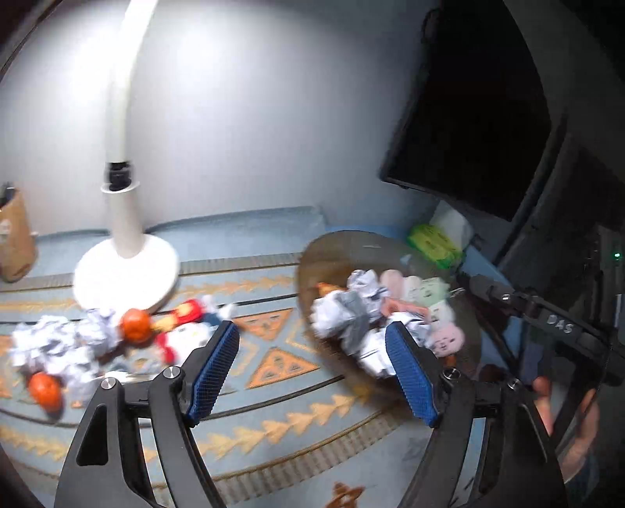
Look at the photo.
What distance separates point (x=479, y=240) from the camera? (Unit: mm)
810
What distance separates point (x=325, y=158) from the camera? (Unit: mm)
398
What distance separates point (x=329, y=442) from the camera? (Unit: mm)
187
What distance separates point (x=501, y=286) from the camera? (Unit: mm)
154
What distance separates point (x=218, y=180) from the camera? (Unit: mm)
342
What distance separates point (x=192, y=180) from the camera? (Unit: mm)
321
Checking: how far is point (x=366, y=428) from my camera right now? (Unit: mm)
206
